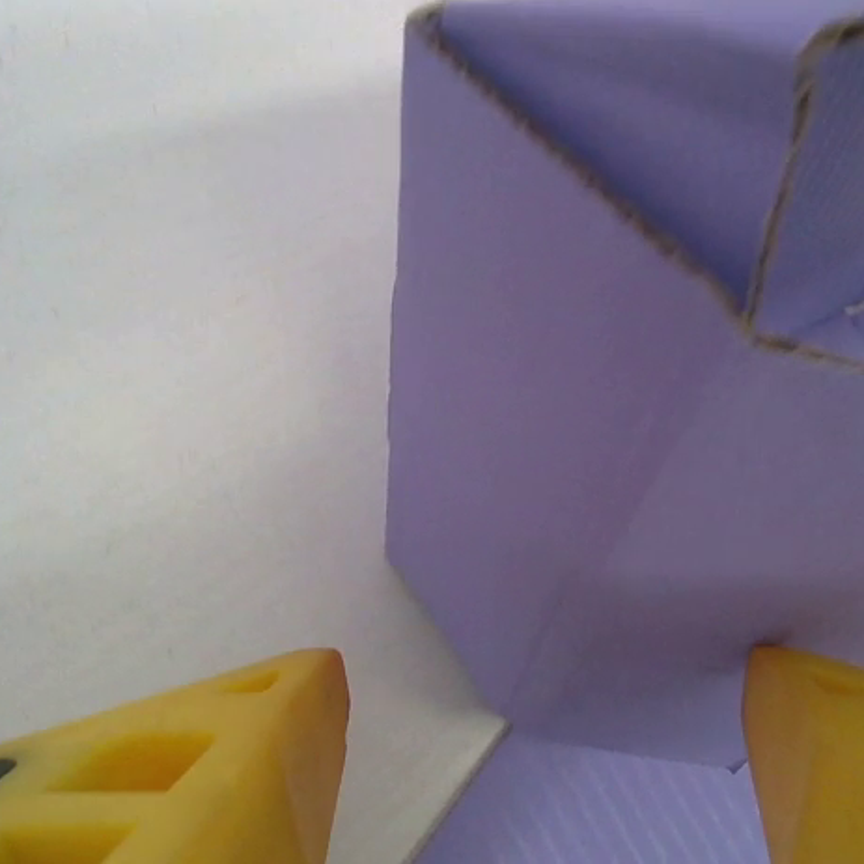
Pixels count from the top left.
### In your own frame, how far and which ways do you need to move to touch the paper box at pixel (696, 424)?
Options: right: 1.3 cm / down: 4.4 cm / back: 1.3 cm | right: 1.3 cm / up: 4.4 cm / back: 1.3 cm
right: 1.3 cm / up: 4.4 cm / back: 1.3 cm

